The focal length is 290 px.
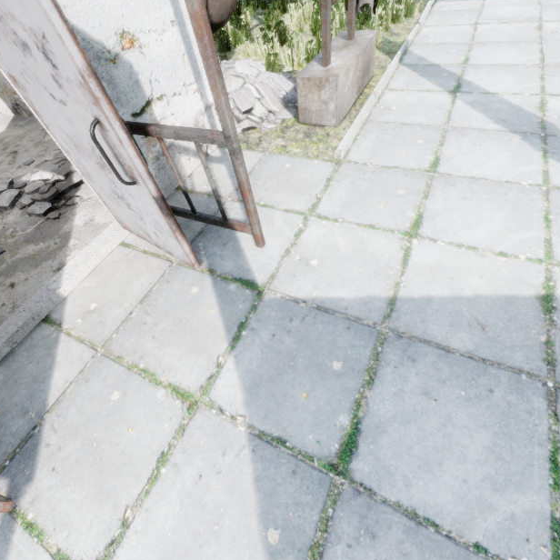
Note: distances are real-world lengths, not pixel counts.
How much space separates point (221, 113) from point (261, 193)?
1498mm

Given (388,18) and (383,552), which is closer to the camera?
(383,552)

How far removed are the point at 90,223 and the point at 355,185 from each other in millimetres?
2974

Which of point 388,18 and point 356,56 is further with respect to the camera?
point 388,18

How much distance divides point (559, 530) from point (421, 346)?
103 centimetres

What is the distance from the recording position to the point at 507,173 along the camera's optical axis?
2966 mm

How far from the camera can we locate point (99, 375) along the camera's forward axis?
2224 mm

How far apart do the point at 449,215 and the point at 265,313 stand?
1940 mm

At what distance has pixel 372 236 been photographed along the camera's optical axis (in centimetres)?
270

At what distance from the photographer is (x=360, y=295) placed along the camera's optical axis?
2334mm

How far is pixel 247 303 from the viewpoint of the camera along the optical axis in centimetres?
244

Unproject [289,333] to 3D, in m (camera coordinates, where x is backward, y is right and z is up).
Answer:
(-2.22, 0.07, -0.41)

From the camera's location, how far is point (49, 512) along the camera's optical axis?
1.73 meters

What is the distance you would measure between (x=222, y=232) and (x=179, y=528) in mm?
2351

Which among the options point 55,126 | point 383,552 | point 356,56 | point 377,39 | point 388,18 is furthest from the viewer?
point 388,18

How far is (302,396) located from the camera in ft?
6.32

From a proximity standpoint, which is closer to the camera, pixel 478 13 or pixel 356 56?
pixel 356 56

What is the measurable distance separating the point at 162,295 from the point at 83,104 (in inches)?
59.0

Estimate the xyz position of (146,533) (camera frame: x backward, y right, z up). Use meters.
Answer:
(-1.60, -0.74, -1.40)

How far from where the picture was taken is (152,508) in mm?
1669

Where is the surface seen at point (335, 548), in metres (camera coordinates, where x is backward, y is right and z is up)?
(-1.46, 0.28, -1.36)

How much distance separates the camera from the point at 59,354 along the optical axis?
2395 mm

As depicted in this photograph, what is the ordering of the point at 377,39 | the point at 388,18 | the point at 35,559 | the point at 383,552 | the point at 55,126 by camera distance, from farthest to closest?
the point at 388,18 → the point at 377,39 → the point at 55,126 → the point at 35,559 → the point at 383,552
